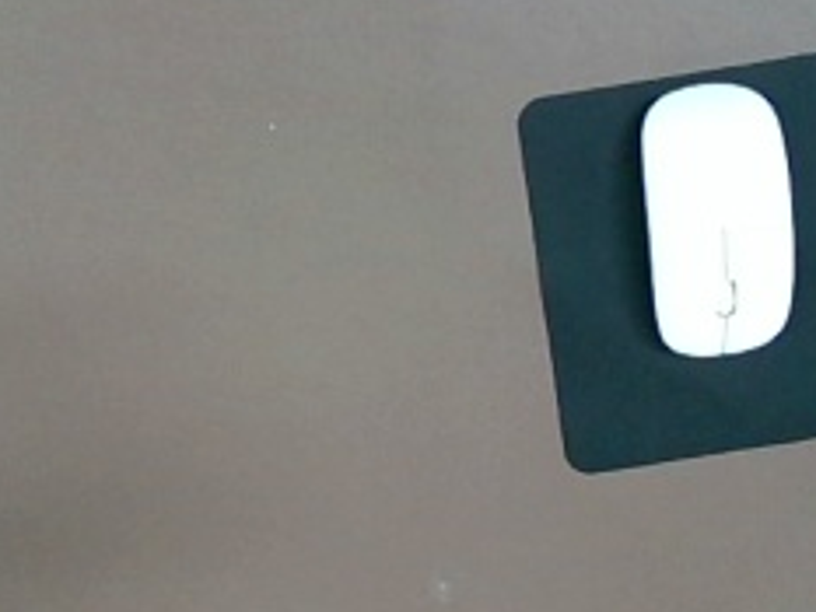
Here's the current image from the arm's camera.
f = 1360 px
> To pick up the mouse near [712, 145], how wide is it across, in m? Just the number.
0.058
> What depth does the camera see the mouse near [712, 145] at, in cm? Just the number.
55.1
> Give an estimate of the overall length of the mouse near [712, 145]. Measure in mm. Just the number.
112
